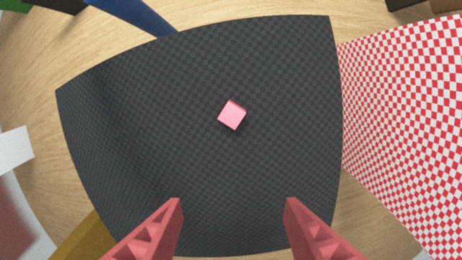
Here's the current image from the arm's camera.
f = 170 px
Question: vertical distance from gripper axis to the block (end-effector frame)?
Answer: I'd say 1.8 centimeters up.

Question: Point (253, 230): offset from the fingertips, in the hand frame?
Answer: Move 5.3 centimeters to the right, 27.8 centimeters down and 23.0 centimeters forward.

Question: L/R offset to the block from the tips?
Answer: About 0.1 centimeters to the left.

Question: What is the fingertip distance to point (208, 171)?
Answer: My estimate: 26.1 centimeters.

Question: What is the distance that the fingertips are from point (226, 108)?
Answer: My estimate: 20.3 centimeters.

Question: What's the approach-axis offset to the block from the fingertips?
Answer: Around 20.0 centimeters to go.

